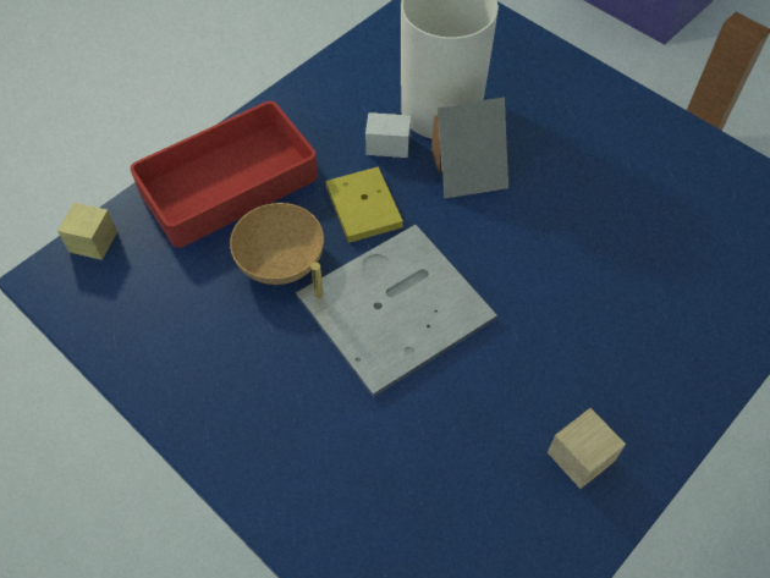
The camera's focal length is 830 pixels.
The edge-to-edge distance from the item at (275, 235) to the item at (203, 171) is 3 cm.
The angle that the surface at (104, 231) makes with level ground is 89°.
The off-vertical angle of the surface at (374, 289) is 90°.
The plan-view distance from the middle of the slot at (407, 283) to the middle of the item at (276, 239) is 18 cm.
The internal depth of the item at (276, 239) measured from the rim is 4 cm.
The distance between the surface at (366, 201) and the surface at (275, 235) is 14 cm.
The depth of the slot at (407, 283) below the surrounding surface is 1 cm.
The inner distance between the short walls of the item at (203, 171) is 23 cm.
